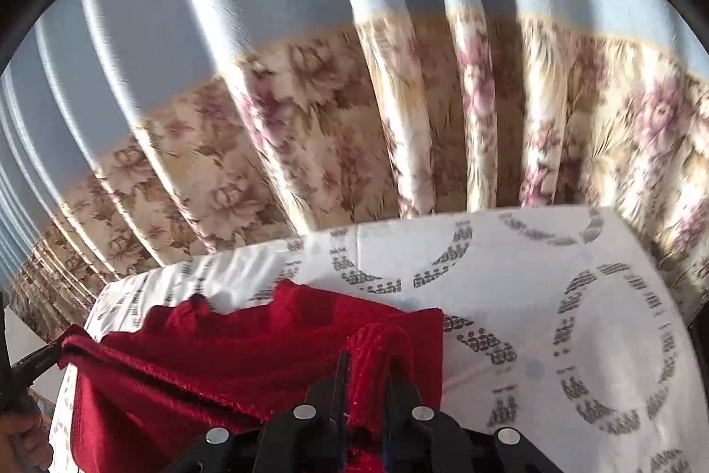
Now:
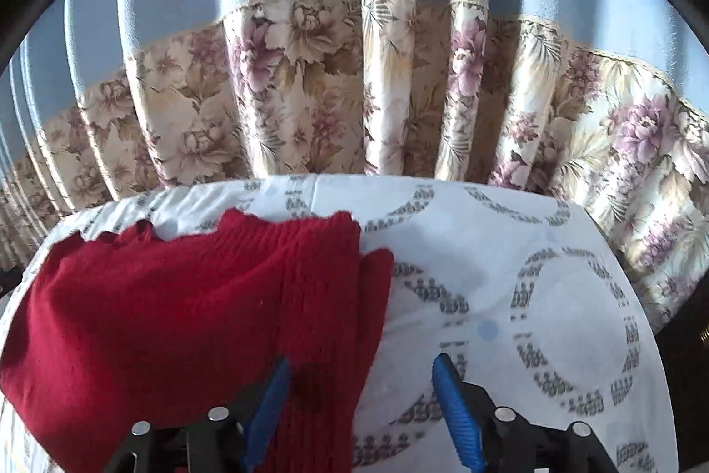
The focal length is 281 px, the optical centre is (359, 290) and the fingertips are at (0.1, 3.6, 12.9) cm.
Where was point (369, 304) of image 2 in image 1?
[427, 368]
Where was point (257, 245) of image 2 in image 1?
[317, 319]
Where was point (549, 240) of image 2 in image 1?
[585, 261]
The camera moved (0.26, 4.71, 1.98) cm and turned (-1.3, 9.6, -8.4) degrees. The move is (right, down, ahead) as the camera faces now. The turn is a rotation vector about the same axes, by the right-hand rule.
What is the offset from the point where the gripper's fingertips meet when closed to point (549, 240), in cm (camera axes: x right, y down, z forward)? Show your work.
In image 1: (585, 261)
Lens distortion: too large to triangulate
Depth by eye ≈ 23.6 cm
Right of the camera ≈ 19.4 cm
Down from the camera ≈ -5.0 cm
From the fingertips = (right, down, depth) − fingertips = (19.4, -5.0, 23.6) − (0.1, 3.6, 12.9) = (19.3, -8.6, 10.7) cm
Between the fingers? no
